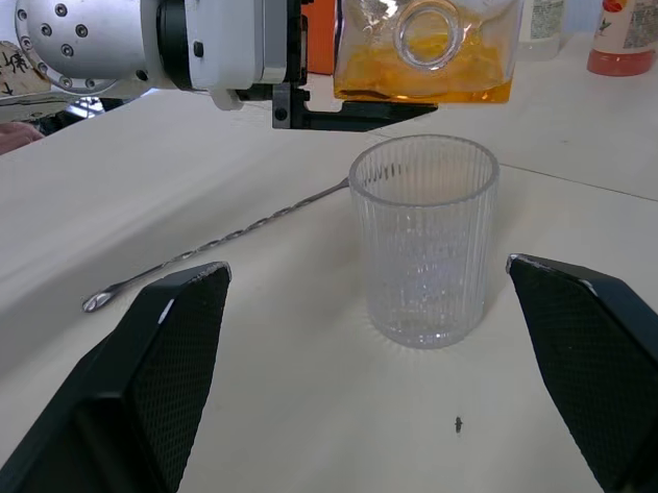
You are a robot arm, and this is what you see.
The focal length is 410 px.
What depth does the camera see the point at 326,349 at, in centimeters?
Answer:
Maybe 23 centimeters.
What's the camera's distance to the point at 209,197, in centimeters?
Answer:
37 centimeters, roughly.
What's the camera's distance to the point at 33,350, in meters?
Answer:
It's about 0.26 meters away.
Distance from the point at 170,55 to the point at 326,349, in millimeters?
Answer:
About 165 millimeters apart.
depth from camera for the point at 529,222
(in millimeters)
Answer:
280 millimeters from the camera.
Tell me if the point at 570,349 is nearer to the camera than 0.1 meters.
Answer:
Yes.
